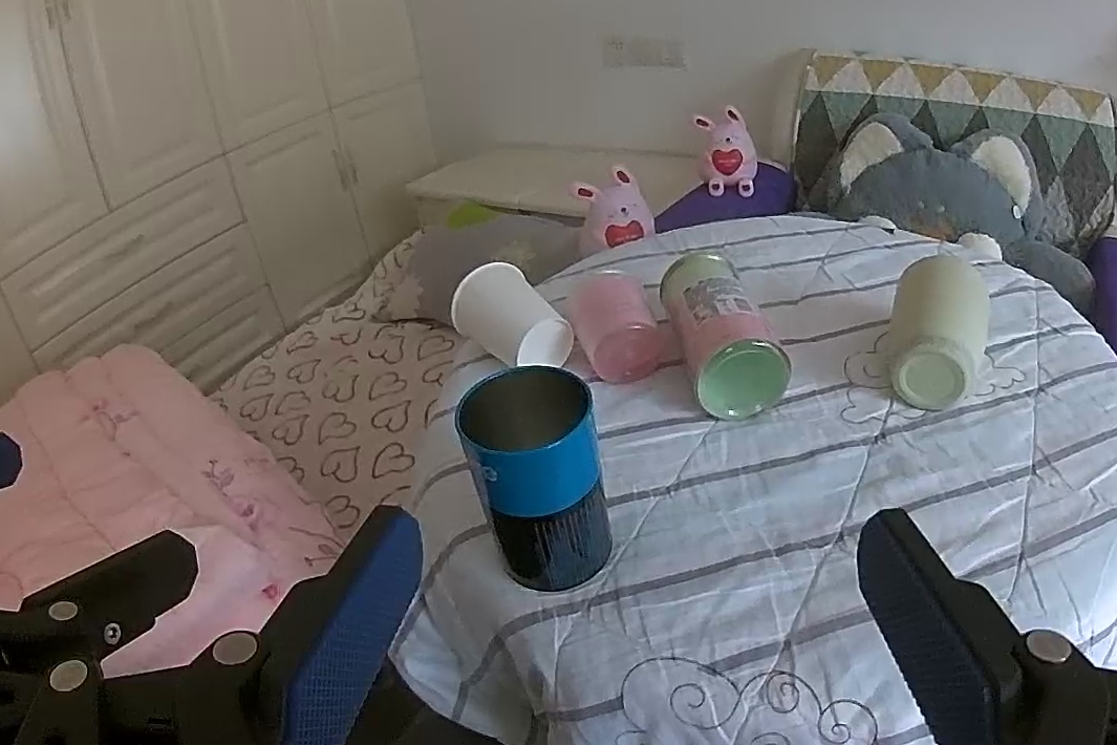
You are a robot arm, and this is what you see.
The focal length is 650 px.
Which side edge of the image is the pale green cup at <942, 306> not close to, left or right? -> left
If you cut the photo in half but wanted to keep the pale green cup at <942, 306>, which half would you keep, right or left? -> right
